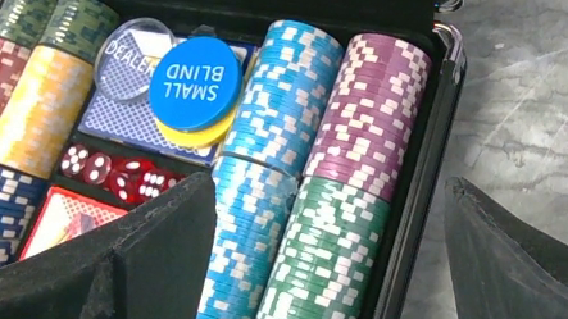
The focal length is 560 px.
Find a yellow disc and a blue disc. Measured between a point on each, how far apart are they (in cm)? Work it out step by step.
Yellow disc: at (200, 139), depth ≈ 27.0 cm
Blue disc: at (196, 74), depth ≈ 27.5 cm
Offset in the image plane ≈ 3.2 cm
Depth offset = 27.5 − 27.0 = 0.5 cm
Total distance = √(offset in the image plane² + depth offset²) = √(3.2² + 0.5²) = 3.2 cm
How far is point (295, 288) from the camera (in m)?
0.213
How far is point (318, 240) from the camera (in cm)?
21.8
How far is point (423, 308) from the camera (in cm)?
24.2
